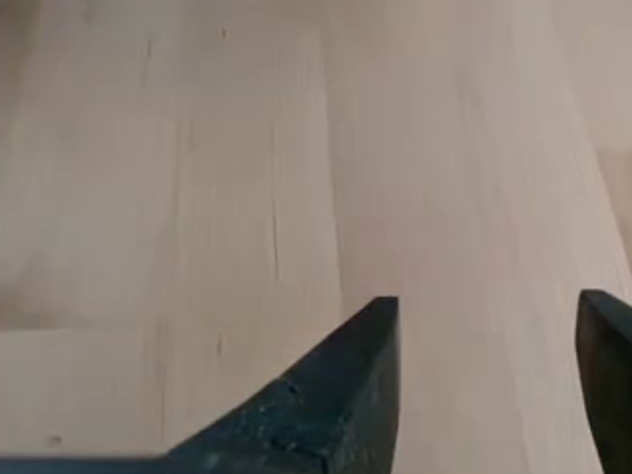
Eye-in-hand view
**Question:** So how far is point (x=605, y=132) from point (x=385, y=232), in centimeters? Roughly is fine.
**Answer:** That's roughly 9 centimeters.

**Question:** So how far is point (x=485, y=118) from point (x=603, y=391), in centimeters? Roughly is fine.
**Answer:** That's roughly 14 centimeters.

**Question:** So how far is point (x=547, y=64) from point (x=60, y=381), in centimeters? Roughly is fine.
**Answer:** That's roughly 19 centimeters.

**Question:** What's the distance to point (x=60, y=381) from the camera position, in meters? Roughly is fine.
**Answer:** Approximately 0.17 meters.

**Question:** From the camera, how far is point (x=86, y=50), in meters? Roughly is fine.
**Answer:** Roughly 0.22 meters.

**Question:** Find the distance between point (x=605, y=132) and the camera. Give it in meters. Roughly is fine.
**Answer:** Roughly 0.21 meters from the viewpoint.

